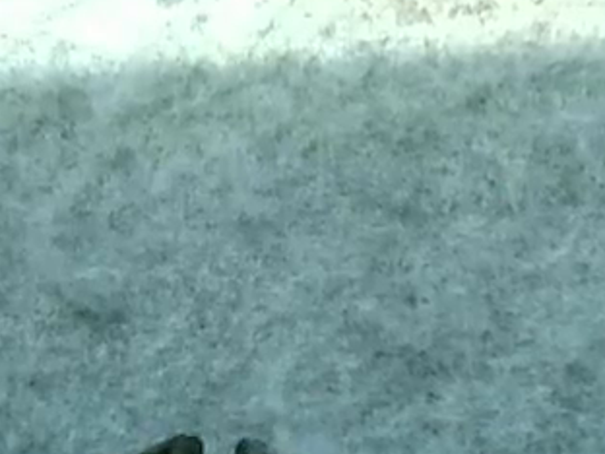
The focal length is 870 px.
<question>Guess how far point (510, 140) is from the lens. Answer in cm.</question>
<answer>~17.1 centimeters</answer>
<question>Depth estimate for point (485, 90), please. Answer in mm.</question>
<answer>~175 millimeters</answer>
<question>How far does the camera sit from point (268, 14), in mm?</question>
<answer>~179 millimeters</answer>
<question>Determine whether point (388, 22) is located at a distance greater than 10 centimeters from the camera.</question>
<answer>yes</answer>
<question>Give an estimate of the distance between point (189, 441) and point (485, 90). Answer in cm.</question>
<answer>~9.2 centimeters</answer>
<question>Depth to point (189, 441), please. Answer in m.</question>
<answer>~0.125 meters</answer>
